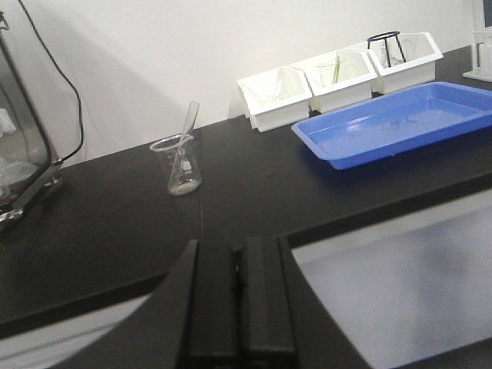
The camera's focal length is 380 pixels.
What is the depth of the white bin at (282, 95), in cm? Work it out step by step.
True size ≈ 15.8 cm
Opposite edges: (245, 107), (308, 88)
Apparent size = √((308 - 245)² + (107 - 88)²) = 66 px
Distance = focal length × true size / apparent size = 380 × 15.8 / 66 = 91.0 cm
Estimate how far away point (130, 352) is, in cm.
6.7
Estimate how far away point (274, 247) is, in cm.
10.9
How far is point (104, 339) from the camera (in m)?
0.07
